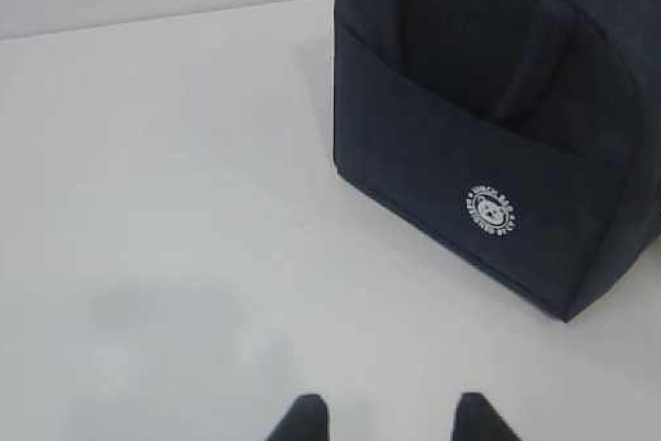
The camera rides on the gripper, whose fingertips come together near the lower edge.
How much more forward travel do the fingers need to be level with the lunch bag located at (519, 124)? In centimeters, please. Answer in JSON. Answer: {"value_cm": 23.4}
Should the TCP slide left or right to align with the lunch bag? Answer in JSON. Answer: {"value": "right"}
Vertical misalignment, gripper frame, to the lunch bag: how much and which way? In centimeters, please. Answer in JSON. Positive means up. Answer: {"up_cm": 2.5}
